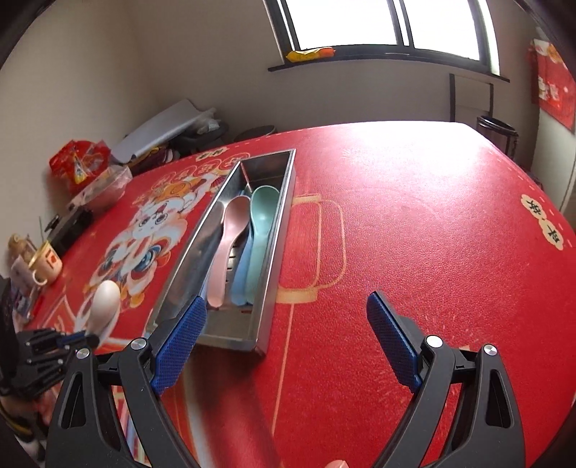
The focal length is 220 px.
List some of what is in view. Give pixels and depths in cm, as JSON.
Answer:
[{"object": "pink spoon", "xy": [235, 216], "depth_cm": 26.4}, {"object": "steel utensil tray", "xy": [268, 288], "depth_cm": 15.8}, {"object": "teal spoon", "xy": [261, 230], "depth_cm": 21.9}, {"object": "light blue spoon", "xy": [242, 274], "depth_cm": 19.1}]

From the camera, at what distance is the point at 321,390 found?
0.398 ft

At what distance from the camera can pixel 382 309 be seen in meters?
0.09

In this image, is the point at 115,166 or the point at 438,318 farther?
the point at 115,166

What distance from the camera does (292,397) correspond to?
122 millimetres

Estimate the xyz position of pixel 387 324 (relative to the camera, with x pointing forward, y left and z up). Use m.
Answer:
(0.085, -0.045, -0.037)

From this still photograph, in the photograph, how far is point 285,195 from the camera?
0.23 meters

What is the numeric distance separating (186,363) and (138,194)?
1.708ft

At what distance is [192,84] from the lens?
100.6 cm

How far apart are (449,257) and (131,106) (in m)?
1.48

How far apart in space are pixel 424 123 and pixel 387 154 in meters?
0.24

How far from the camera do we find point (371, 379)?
11.8 cm

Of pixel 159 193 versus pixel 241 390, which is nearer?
pixel 241 390

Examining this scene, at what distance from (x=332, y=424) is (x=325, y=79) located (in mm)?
1285

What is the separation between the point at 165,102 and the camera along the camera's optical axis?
1.09 m

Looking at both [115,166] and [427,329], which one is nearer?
[427,329]

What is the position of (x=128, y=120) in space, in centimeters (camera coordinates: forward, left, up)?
(87.9, 86.6, 66.4)

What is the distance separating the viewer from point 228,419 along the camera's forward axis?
0.12 meters
